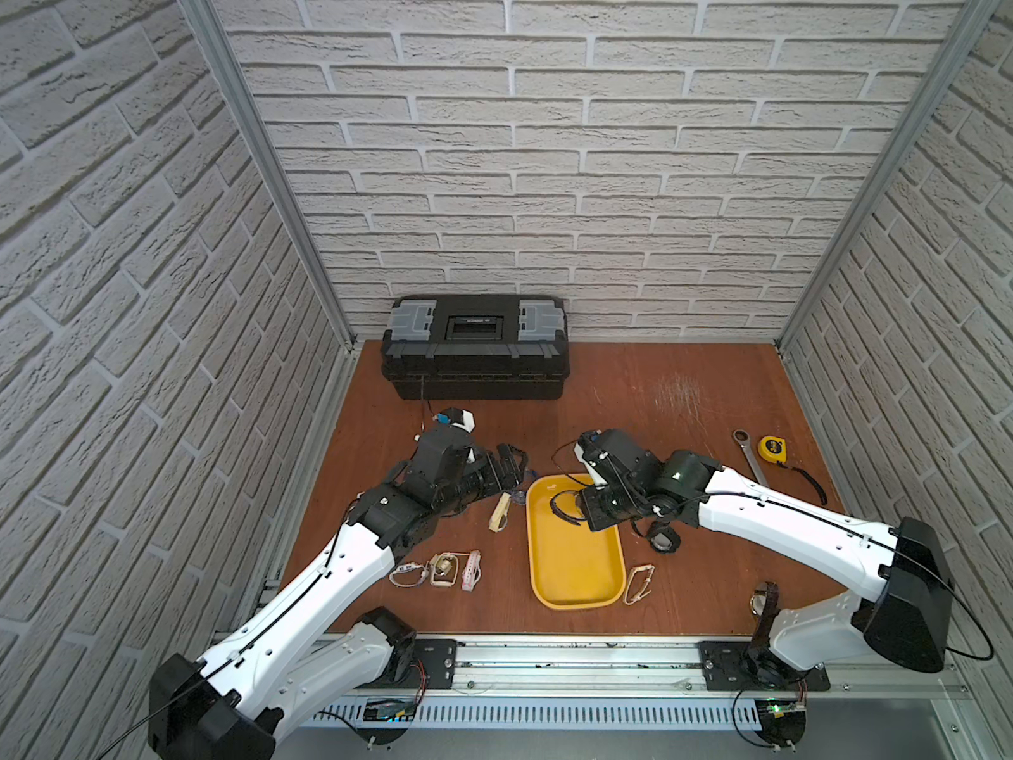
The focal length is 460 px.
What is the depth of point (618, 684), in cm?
74.6
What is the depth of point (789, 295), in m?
1.166
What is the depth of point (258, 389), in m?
0.883
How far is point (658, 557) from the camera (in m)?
0.875
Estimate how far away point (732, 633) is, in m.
0.797
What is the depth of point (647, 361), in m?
1.205
